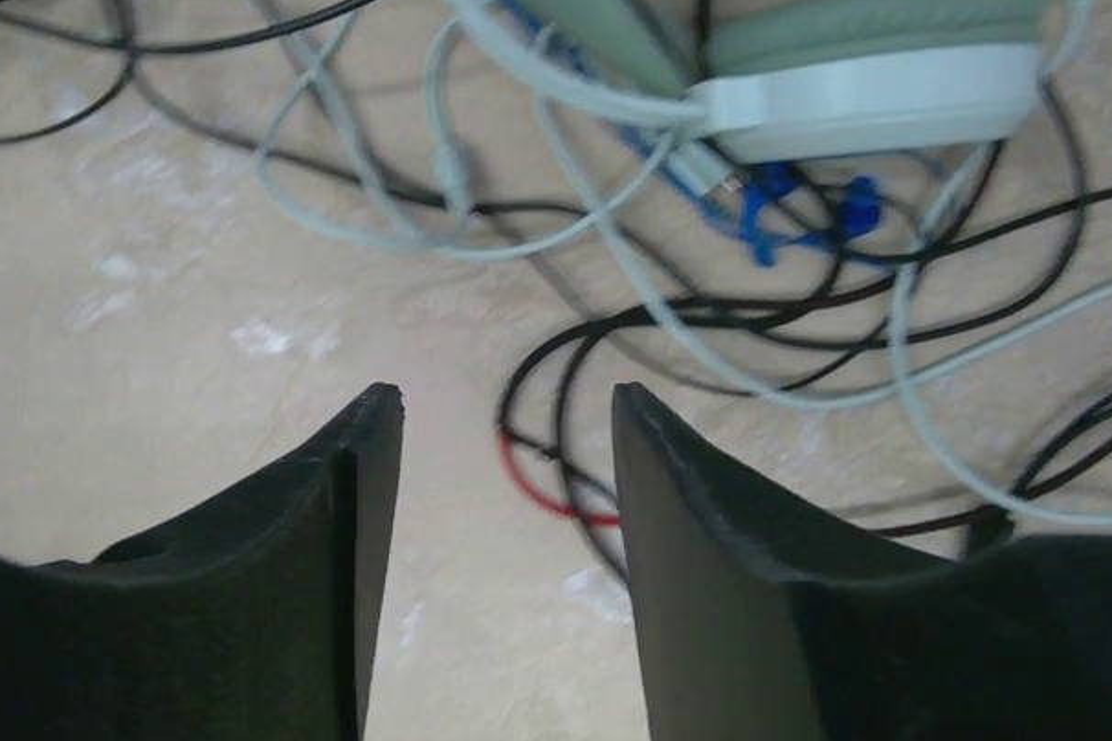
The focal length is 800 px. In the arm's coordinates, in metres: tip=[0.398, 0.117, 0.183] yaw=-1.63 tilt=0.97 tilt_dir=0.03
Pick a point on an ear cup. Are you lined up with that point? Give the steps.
Ear cup: pixel (949, 10)
Spot straight below the gripper: (562, 383)
Gap right in the image ≈ 0.114 m
Gap up in the image ≈ 0.105 m
Image right, in the arm's axes = (cos(yaw), sin(yaw)) = (cos(-1.63), sin(-1.63)) = (-0.059, -0.998)
Image up, in the arm's axes = (-sin(yaw), cos(yaw)) = (0.998, -0.059)
Move = gap right × image right + gap up × image up = 0.114 × (-0.059, -0.998) + 0.105 × (0.998, -0.059) = (0.098, -0.120) m
Target = tip + move = (0.398, 0.117) + (0.098, -0.120) = (0.496, -0.003) m
Length of the move = √(0.098² + (-0.120)²) = 0.155 m
Lined up (within 0.02 m)? 0.155 ≥ 0.02, so no
